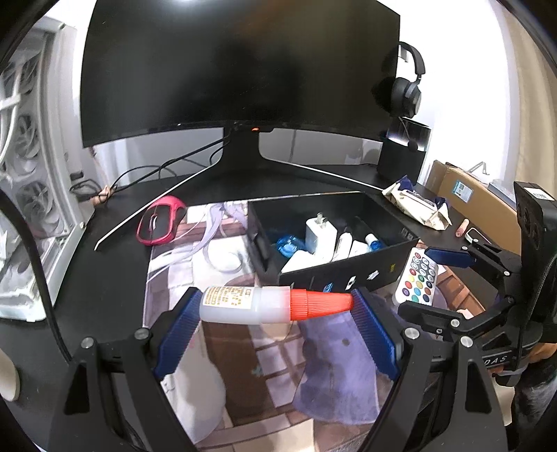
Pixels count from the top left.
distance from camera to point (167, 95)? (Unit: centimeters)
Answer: Roughly 23.9 centimeters
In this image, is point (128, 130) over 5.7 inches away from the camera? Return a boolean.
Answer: True
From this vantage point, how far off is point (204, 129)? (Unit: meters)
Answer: Roughly 0.460 meters
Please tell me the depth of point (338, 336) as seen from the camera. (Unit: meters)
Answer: Roughly 0.187 meters
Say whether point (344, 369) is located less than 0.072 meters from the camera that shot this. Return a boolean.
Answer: False
